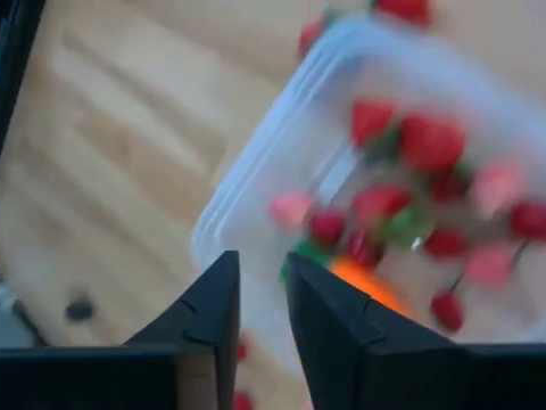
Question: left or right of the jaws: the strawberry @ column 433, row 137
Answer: right

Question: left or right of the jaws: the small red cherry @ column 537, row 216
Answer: right

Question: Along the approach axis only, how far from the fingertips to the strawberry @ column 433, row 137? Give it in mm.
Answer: 130

